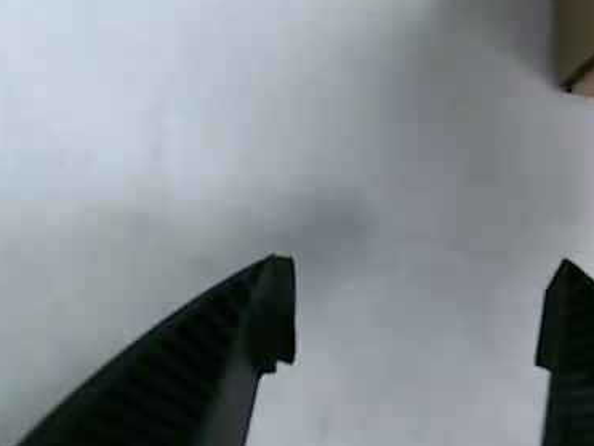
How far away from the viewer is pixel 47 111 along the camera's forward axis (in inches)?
6.19

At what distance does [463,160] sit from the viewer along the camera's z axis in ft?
0.571

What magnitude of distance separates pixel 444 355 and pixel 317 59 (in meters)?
0.074

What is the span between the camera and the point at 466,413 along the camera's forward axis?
16.1cm

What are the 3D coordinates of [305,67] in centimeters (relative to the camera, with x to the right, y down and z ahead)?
(0.2, -3.7, 17.1)

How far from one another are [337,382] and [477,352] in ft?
0.109

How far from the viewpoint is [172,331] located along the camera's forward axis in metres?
0.111

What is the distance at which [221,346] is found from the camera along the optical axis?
11.1cm

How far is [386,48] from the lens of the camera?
17.7 cm

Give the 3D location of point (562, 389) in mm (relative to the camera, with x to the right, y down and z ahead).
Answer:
(34, 21, 96)

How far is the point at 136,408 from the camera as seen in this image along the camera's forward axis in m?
0.097

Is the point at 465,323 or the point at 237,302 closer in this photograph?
the point at 237,302

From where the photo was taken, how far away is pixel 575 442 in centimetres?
8.6

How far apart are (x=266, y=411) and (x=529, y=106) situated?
3.87 inches

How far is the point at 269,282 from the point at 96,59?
0.073 metres

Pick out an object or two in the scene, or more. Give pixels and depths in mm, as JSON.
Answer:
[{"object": "table", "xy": [103, 31], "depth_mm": 163}]
